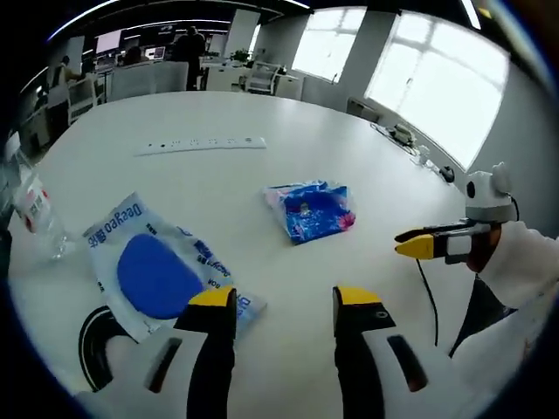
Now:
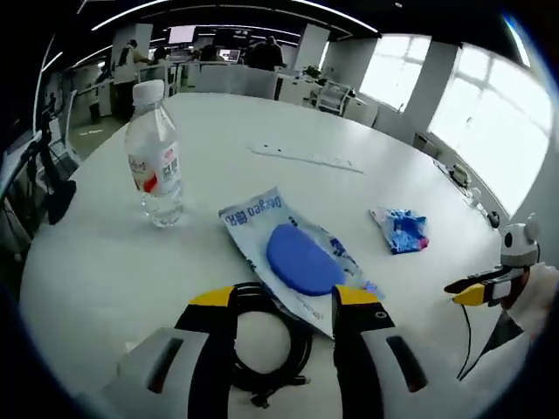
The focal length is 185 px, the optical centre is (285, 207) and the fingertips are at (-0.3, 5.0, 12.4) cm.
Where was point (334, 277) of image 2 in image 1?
[192, 293]
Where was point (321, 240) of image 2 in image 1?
[182, 246]
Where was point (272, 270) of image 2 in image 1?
[122, 292]
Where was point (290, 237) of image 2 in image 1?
[144, 250]
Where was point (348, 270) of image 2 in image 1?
[212, 281]
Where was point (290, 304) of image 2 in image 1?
[134, 331]
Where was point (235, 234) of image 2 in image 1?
[95, 256]
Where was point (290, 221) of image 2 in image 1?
[148, 229]
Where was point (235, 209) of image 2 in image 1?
[95, 228]
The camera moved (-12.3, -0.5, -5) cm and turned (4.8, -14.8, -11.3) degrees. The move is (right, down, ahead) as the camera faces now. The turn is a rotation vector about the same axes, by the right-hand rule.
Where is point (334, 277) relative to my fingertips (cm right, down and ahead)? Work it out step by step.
Same point in image 1: (192, 293)
Lens distortion: too large to triangulate
Estimated depth ≈ 20.5 cm
Right of the camera ≈ 6.0 cm
Down from the camera ≈ 8.4 cm
Offset = (right, down, depth) - fingertips = (6.0, 8.4, 20.5) - (-0.3, 5.0, 12.4) = (6.3, 3.4, 8.1) cm
Between the fingers? no
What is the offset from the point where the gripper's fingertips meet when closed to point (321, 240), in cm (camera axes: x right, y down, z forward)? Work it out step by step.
Same point in image 1: (182, 246)
Lens distortion: too large to triangulate
Estimated depth ≈ 25.0 cm
Right of the camera ≈ 5.1 cm
Down from the camera ≈ 4.6 cm
Offset = (right, down, depth) - fingertips = (5.1, 4.6, 25.0) - (-0.3, 5.0, 12.4) = (5.4, -0.4, 12.6) cm
Between the fingers? no
